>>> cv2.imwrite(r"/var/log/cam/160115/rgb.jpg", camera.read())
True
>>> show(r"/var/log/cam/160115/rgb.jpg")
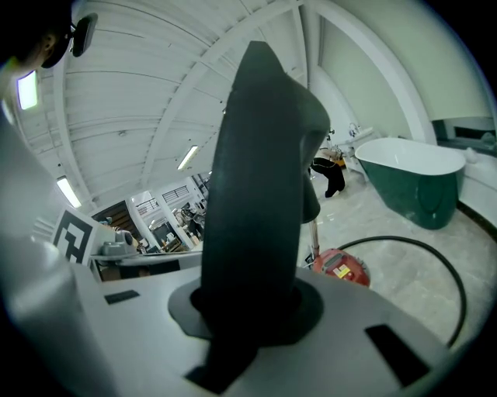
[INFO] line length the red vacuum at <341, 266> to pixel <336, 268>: 0.1 feet
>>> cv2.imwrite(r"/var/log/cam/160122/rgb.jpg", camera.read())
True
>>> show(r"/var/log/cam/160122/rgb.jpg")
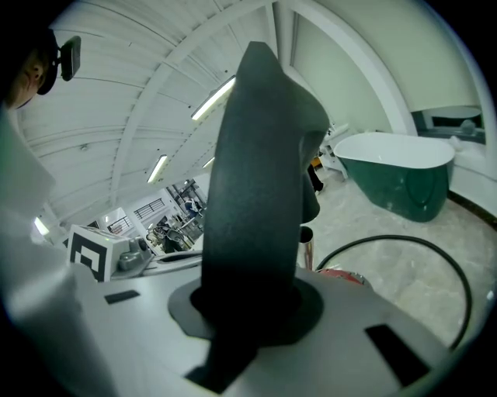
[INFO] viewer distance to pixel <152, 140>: 6.6 feet
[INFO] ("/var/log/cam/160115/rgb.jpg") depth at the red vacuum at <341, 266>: 1.4 feet
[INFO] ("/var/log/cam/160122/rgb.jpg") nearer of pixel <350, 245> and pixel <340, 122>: Pixel <350, 245>
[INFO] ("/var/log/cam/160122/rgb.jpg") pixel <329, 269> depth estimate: 1.4 feet
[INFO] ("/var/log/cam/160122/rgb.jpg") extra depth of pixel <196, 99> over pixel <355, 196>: 2.1 feet
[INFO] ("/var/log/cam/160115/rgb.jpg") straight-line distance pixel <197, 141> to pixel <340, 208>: 12.8 feet
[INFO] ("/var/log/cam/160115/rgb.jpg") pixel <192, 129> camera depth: 8.3 feet
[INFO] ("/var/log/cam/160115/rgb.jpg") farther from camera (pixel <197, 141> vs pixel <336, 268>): Pixel <197, 141>
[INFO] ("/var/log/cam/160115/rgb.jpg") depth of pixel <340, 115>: 6.3 feet
